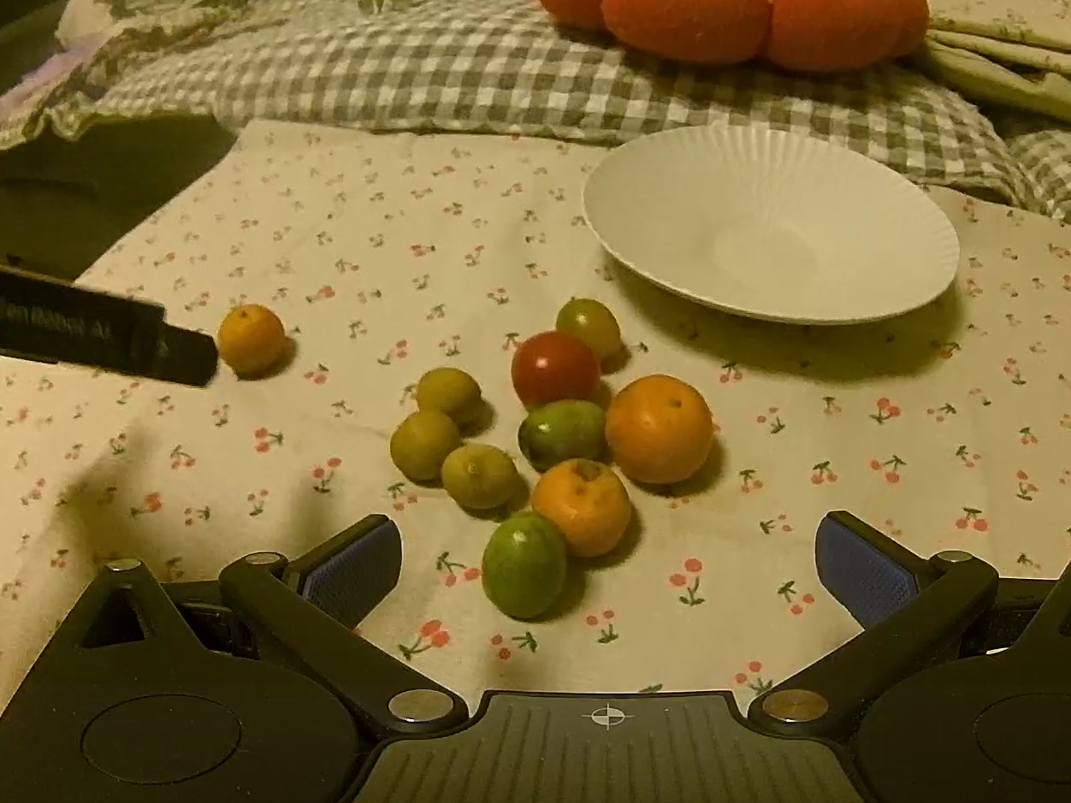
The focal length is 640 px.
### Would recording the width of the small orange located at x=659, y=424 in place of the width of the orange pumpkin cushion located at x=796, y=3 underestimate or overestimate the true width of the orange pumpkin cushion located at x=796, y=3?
Underestimate.

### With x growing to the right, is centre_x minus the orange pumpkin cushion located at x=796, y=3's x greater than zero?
No.

